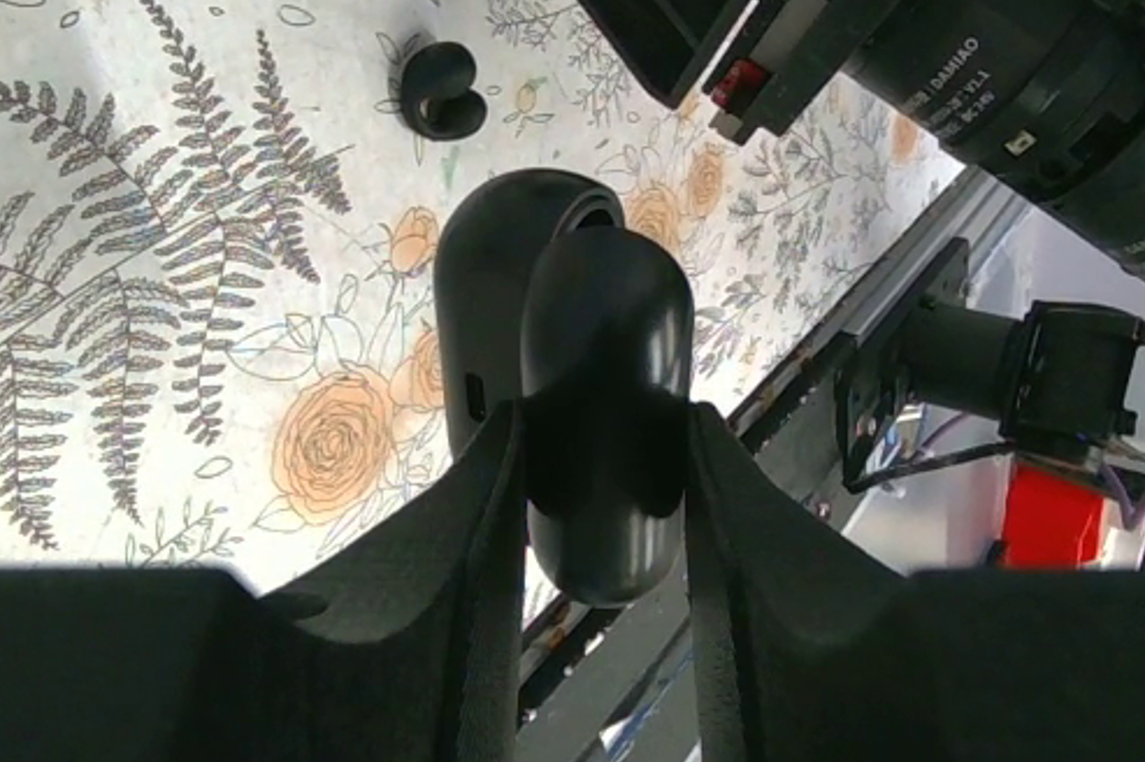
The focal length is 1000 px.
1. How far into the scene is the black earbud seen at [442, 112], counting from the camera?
0.265 metres
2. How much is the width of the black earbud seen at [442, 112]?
0.019 metres
